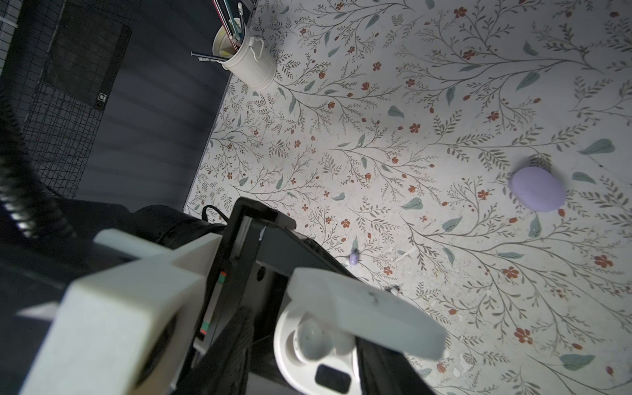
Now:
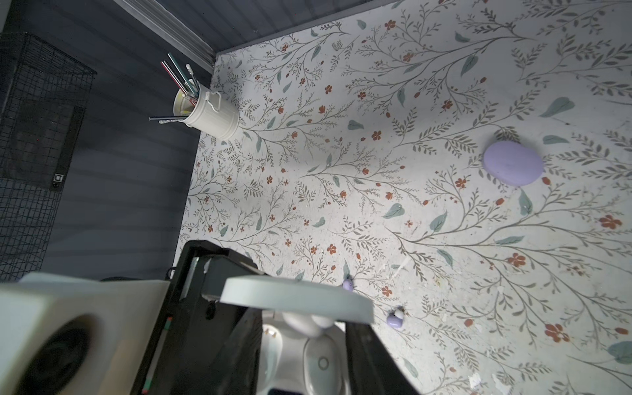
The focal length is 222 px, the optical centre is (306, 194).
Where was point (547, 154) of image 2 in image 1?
[571, 189]
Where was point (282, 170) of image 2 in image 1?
[312, 137]
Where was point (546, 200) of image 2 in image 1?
[555, 230]
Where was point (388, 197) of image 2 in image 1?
[411, 189]
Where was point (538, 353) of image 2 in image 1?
[502, 347]
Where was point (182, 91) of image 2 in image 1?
[224, 28]
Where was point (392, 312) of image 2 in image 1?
[388, 289]
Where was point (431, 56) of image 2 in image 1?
[493, 60]
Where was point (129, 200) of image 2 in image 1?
[155, 130]
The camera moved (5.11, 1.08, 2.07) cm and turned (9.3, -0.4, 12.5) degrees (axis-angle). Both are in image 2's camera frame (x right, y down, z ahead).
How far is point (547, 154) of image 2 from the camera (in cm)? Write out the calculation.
In image 1: (571, 189)
Lens distortion: small
Without the rotation = (571, 189) rotated by (-9.3, 0.4, -12.5) degrees = (568, 167)
Parallax in x = 568 - 547 = 21 px
Pixels from centre = 568 - 306 = 262 px
Depth = (focal length * move right - pixels from centre * move ahead) / parallax = (222 * 5.11 - 262 * 2.07) / 21 = (1134.42 - 542.34) / 21 = 592.08 / 21 = 28.2 cm
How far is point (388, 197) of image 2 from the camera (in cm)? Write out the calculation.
In image 1: (411, 189)
Lens distortion: small
Without the rotation = (411, 189) rotated by (-9.3, 0.4, -12.5) degrees = (413, 202)
Parallax in x = 413 - 388 = 25 px
Pixels from centre = 413 - 306 = 107 px
Depth = (focal length * move right - pixels from centre * move ahead) / parallax = (222 * 5.11 - 107 * 2.07) / 25 = (1134.42 - 221.49) / 25 = 912.93 / 25 = 36.5 cm
